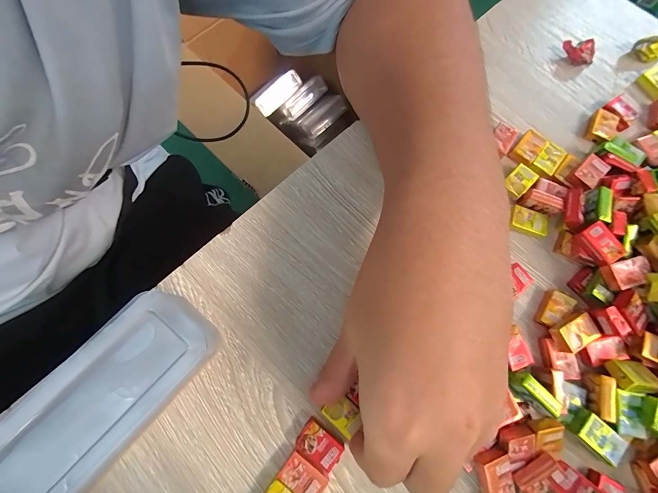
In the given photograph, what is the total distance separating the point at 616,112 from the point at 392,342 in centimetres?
29.1

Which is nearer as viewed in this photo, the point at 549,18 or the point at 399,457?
the point at 399,457

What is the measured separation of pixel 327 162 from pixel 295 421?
18.3 centimetres

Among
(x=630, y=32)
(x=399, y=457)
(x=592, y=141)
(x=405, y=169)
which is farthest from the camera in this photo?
(x=630, y=32)

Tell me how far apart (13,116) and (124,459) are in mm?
212

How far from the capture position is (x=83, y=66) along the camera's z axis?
7.20 inches

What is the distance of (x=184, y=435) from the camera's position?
180mm

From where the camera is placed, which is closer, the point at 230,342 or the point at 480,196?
the point at 480,196

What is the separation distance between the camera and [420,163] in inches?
5.41

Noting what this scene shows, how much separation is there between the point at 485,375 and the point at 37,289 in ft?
1.294

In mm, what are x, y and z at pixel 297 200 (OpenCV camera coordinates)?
(-24, -35, 225)

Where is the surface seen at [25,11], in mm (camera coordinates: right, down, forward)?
(-148, -115, 146)

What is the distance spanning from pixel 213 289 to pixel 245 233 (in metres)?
0.045

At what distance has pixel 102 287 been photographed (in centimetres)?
35.0

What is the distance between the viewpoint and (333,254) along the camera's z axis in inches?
8.49

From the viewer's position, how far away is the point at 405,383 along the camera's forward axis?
11.5cm

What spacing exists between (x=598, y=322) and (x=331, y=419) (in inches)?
7.10

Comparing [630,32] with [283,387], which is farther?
[630,32]

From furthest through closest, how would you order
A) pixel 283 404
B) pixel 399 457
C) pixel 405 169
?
pixel 283 404
pixel 405 169
pixel 399 457

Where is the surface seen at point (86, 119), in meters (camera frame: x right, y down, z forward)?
(-0.164, -0.086, 0.203)

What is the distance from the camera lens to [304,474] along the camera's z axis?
6.69 inches

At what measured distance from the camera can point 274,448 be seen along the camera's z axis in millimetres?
180

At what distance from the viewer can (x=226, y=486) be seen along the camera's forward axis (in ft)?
0.570
